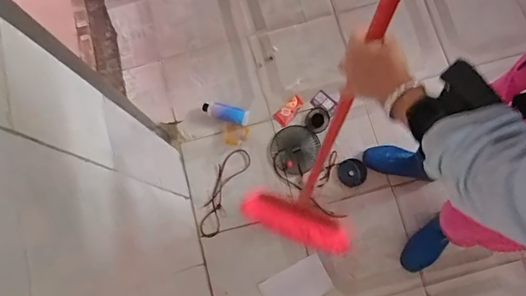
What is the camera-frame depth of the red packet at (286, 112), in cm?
129.4
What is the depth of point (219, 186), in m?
1.238
